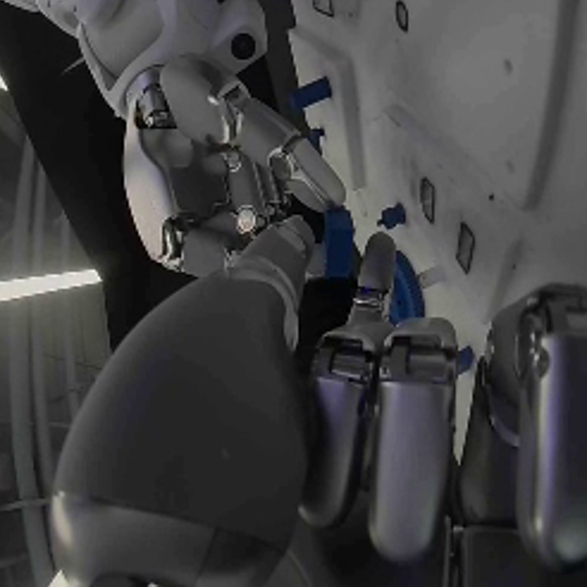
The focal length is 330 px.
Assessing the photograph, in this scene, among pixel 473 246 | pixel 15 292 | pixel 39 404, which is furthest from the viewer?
pixel 39 404

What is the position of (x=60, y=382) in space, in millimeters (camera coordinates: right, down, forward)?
(-1628, 511, 1892)

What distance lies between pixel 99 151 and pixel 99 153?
10mm

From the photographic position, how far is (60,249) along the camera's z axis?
2146 mm

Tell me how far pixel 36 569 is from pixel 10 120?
2819 mm

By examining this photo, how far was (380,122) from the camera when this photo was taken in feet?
0.747

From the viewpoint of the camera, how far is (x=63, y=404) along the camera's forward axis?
1.865 metres

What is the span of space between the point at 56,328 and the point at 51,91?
4.698 feet

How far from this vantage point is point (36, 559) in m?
1.352

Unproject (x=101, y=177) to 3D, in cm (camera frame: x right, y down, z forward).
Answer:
(-88.4, -42.9, 130.2)

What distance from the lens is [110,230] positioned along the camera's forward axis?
140.7cm

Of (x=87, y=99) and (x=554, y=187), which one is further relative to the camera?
(x=87, y=99)

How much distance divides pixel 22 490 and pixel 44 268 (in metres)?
1.281

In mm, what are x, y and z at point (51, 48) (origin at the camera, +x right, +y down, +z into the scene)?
(-1028, -844, 996)

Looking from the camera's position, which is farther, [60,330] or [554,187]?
[60,330]

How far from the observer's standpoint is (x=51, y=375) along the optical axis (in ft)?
6.094

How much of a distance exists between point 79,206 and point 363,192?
153.2 cm

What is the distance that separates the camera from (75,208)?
1353mm

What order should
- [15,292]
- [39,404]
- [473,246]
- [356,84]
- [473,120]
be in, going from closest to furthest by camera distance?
[473,120] → [473,246] → [356,84] → [15,292] → [39,404]

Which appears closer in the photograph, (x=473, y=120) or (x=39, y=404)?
(x=473, y=120)

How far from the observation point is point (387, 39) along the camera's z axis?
15.7cm

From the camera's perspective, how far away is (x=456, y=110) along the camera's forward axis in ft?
0.410

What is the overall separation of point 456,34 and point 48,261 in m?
2.731
